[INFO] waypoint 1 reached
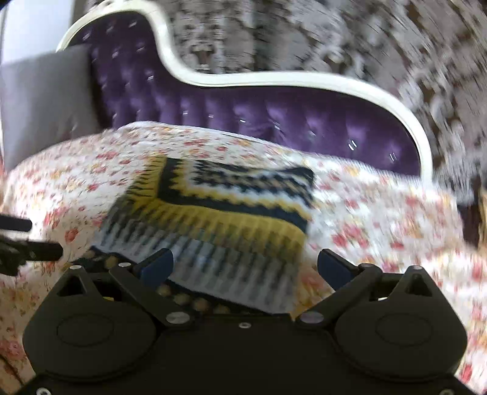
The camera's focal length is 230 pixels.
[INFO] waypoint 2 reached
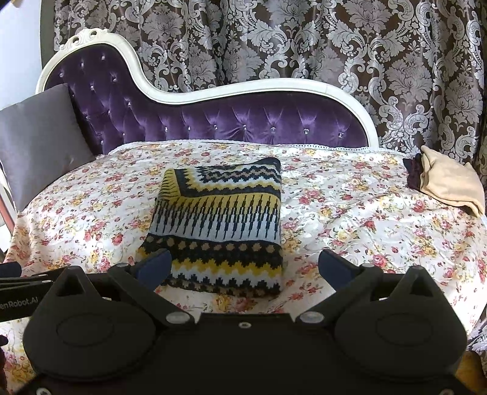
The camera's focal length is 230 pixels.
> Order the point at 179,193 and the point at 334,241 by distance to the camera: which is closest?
the point at 334,241
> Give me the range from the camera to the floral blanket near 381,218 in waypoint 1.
29.9 centimeters
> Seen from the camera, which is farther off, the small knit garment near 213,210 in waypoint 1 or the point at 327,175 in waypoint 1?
the point at 327,175 in waypoint 1
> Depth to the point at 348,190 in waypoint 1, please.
36.9 centimeters
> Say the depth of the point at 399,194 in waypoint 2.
38.6 centimeters
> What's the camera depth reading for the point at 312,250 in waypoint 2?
30.4 centimeters
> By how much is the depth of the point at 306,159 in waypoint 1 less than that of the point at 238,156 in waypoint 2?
12.7 centimeters
